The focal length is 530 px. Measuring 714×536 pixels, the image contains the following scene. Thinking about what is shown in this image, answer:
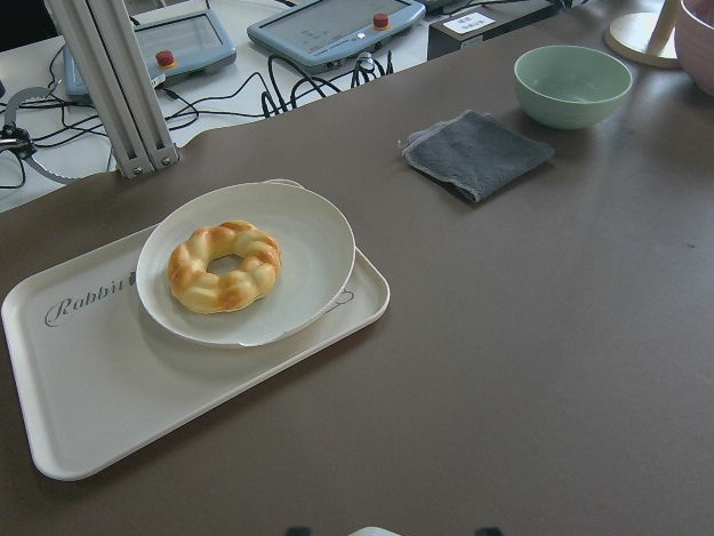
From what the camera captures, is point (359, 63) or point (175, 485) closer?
point (175, 485)

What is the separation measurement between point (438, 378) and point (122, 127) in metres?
0.42

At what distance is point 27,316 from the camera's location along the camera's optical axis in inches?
18.99

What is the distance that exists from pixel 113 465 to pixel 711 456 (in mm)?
432

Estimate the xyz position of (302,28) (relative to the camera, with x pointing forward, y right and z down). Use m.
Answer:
(1.026, -0.106, -0.463)

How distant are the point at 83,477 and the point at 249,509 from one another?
0.12 m

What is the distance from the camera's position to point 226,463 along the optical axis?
38.7cm

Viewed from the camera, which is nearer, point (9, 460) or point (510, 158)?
point (9, 460)

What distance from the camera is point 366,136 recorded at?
650 mm

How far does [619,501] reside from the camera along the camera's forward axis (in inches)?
14.14

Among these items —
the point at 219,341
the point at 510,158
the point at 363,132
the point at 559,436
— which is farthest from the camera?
the point at 363,132

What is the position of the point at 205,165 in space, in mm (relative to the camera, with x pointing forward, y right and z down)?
(622, -177, -120)

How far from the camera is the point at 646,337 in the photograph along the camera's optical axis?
17.46 inches

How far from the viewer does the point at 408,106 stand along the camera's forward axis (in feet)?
2.26

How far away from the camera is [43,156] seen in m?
0.83

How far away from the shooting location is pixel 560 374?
424 millimetres

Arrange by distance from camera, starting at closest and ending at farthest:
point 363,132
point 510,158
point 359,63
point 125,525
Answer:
1. point 125,525
2. point 510,158
3. point 363,132
4. point 359,63

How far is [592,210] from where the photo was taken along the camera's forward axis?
1.796 feet

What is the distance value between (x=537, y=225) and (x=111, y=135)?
0.46 meters

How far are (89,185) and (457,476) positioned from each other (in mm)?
499

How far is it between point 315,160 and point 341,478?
369 millimetres

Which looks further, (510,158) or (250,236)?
(510,158)

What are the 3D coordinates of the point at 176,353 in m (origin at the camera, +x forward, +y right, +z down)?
(0.449, -0.152, 0.072)
